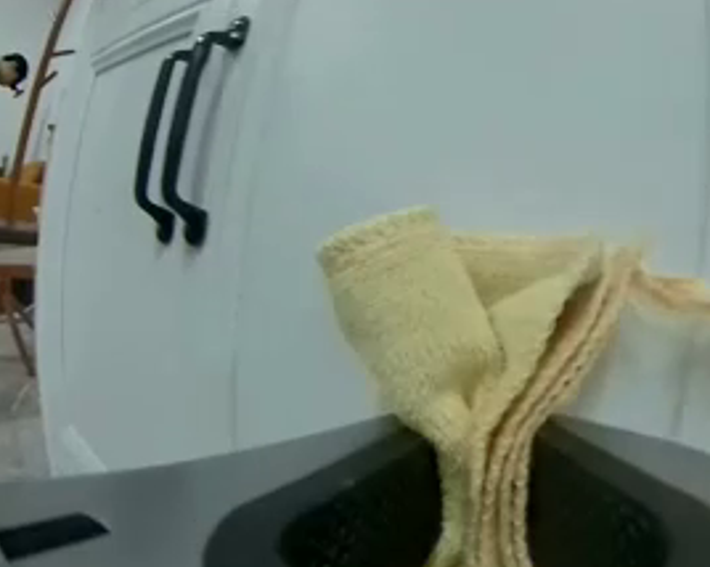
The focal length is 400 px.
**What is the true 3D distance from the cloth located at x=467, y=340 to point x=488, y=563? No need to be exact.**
62 millimetres

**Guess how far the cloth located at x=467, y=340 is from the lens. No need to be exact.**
93 millimetres

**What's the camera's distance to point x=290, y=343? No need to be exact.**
187 millimetres

